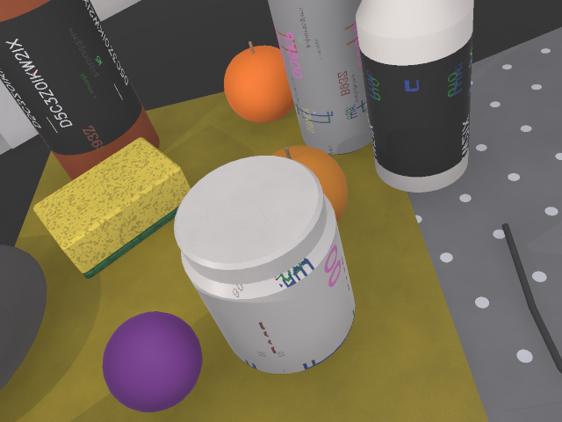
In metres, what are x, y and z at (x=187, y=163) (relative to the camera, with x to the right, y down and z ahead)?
(-0.081, -0.042, 0.452)

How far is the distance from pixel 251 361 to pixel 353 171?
17.2cm

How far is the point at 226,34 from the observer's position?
7.112 feet

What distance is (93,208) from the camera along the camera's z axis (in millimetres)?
377

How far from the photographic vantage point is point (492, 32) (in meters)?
1.73

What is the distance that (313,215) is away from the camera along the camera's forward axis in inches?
9.28

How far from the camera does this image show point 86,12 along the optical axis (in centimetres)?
38.1

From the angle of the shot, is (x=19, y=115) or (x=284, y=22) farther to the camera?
(x=19, y=115)

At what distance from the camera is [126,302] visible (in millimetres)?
359

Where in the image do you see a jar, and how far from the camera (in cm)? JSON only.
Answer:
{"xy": [268, 262], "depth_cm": 22.6}

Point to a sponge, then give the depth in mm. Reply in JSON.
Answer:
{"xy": [114, 206], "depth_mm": 374}

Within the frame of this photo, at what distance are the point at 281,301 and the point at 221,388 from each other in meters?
0.09

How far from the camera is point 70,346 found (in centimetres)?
34.4

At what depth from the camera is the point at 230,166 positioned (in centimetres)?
27.3

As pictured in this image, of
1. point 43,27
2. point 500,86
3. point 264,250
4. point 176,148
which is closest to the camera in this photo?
point 264,250

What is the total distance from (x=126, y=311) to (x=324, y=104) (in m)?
0.20

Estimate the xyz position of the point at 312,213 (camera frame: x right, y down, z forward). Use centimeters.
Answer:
(1.4, 0.1, 23.7)

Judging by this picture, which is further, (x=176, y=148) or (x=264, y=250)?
(x=176, y=148)
